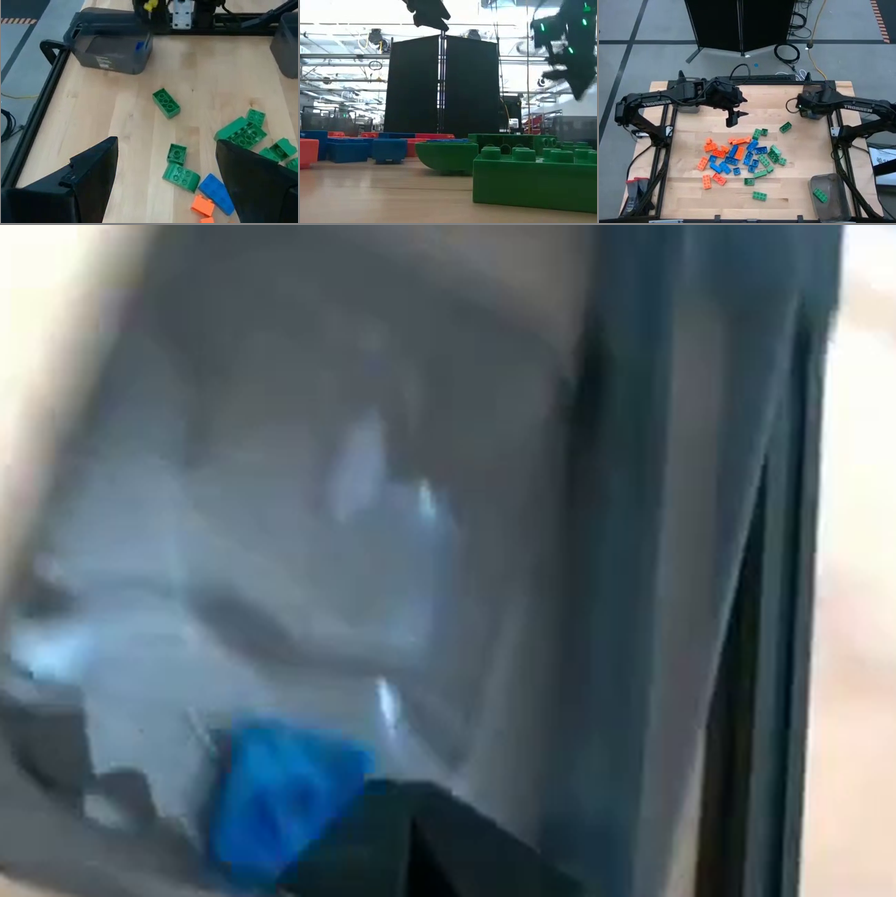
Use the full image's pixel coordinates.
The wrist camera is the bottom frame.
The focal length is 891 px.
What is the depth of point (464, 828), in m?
0.088
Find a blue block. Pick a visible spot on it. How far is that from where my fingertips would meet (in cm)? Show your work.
Where the fingertips would meet: pixel (411, 808), depth ~ 10.9 cm
Blue block: pixel (279, 793), depth ~ 21.2 cm
Forward = object depth - fingertip depth = 21.2 - 10.9 = 10.3 cm
Right of the fingertips ~ -2.1 cm
Down from the fingertips ~ 1.4 cm
Total distance = sqrt(forward**2 + right**2 + down**2) = sqrt(10.3**2 + (-2.1)**2 + 1.4**2) = 10.6 cm
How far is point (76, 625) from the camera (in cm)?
22.7
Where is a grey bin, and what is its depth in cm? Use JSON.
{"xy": [348, 570], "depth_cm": 25.1}
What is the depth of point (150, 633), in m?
0.231
